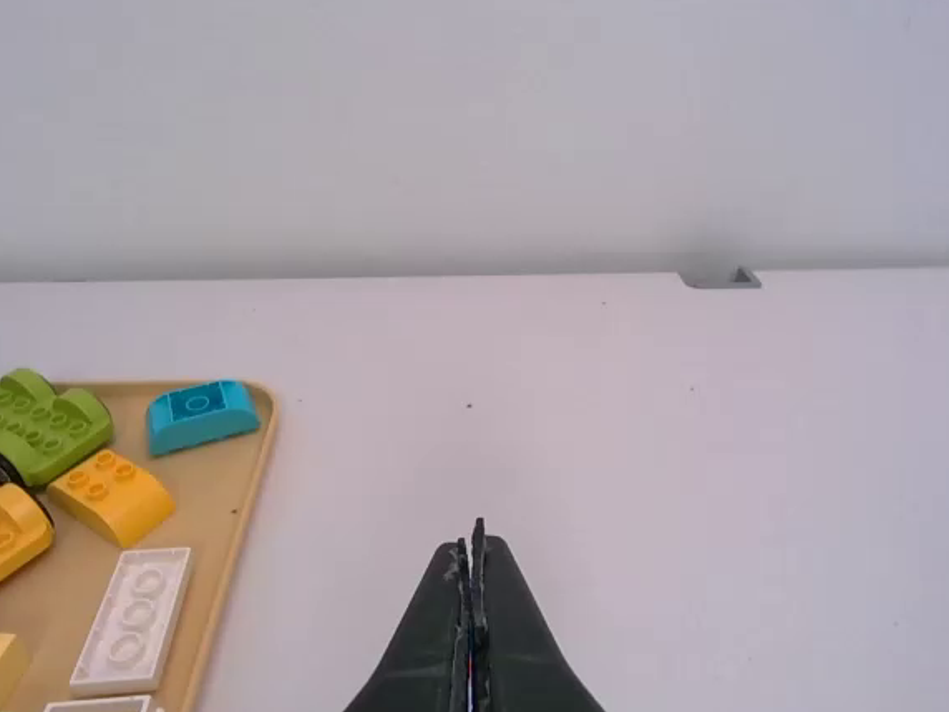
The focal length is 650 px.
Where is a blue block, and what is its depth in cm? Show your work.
Pixel: (214, 410)
Edge pixels: (149, 427), (251, 400)
Size in pixels = sqrt((251 - 149)^2 + (427 - 400)^2) = 106 px
True size: about 5.8 cm
Distance = focal length * true size / size in pixels = 650 * 5.8 / 106 = 35.6 cm
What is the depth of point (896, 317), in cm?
51.0
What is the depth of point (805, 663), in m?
0.27
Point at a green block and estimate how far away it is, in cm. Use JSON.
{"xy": [30, 434], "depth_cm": 35.5}
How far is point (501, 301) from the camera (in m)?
0.53
